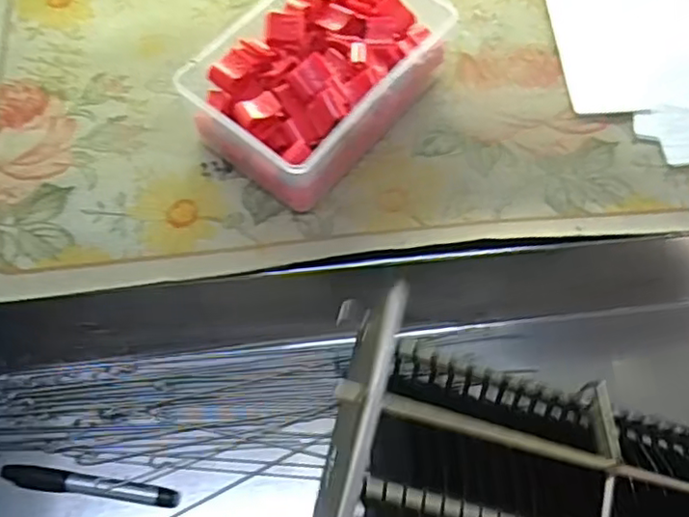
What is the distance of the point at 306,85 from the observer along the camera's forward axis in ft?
1.433

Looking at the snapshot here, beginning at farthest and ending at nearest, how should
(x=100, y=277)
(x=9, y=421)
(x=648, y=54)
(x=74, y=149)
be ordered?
(x=648, y=54) > (x=9, y=421) > (x=74, y=149) > (x=100, y=277)

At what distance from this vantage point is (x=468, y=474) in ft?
1.296

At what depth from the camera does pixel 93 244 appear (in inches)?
17.11

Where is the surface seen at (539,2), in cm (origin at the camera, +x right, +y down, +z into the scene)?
(16.2, -21.0, 53.9)

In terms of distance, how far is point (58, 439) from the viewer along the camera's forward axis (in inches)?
20.31

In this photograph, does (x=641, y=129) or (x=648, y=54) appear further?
(x=648, y=54)

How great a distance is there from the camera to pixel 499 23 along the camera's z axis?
0.527 m

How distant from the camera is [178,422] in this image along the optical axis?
1.710 feet

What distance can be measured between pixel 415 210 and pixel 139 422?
28.9cm

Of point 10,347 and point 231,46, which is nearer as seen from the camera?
point 231,46

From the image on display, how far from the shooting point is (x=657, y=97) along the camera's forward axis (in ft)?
1.872

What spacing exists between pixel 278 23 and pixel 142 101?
0.120m

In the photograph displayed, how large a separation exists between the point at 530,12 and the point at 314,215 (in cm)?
25.8

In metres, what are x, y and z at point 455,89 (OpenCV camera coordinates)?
(0.085, -0.127, 0.491)

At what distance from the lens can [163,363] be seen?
0.541 m

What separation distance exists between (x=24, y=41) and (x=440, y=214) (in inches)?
13.88

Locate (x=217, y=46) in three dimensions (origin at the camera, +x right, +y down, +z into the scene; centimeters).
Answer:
(-8.6, -14.1, 44.4)

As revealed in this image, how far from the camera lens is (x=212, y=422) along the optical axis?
1.708ft

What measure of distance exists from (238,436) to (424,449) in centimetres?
18.4

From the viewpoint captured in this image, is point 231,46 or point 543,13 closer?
point 231,46

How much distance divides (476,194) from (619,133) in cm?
12.3

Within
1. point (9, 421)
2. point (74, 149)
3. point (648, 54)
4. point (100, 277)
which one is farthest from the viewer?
point (648, 54)
